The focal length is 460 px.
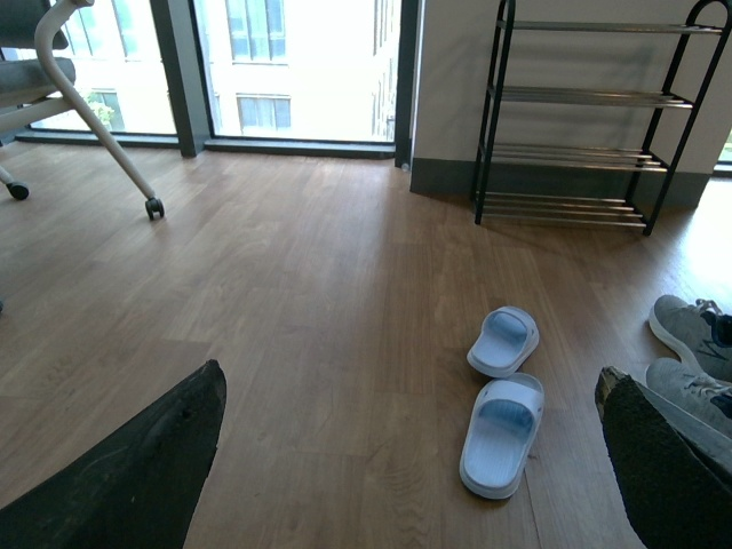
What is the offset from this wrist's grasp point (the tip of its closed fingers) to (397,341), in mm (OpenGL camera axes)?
(50, -94, -764)

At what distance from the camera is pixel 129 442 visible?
72mm

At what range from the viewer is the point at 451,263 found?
110.3 centimetres

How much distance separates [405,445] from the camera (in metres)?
0.671

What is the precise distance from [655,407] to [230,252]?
3.871 ft

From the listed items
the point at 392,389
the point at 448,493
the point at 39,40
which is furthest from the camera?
the point at 39,40

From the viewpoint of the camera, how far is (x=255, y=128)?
207.9 cm

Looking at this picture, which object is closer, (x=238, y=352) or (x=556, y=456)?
(x=556, y=456)

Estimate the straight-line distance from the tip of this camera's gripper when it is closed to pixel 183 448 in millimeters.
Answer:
47

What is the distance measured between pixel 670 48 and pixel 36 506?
1526 mm

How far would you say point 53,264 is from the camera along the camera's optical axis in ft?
3.775

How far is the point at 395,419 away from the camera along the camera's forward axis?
711mm

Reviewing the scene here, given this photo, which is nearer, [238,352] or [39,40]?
[238,352]

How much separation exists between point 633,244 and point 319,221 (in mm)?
843

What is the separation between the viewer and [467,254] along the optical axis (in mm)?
1140

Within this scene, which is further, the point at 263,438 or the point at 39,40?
the point at 39,40

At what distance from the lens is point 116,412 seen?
0.723m

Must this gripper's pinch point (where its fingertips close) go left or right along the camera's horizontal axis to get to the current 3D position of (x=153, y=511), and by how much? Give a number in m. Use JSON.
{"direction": "left", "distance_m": 0.043}

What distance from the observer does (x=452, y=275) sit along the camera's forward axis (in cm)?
106.1

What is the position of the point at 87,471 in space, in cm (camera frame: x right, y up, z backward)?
(-4.1, -2.8, -6.6)

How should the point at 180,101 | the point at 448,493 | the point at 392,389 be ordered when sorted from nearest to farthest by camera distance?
the point at 448,493
the point at 392,389
the point at 180,101

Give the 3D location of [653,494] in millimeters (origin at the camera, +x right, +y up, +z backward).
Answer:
(51, -38, -80)

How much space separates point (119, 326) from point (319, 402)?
18.51 inches

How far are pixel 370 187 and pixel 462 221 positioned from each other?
1.297ft

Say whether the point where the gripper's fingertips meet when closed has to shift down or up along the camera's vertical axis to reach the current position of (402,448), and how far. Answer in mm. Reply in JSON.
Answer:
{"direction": "down", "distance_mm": 225}

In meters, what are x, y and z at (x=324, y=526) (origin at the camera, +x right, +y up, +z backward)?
(-0.053, -0.311, -0.573)

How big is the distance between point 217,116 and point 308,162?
519 millimetres
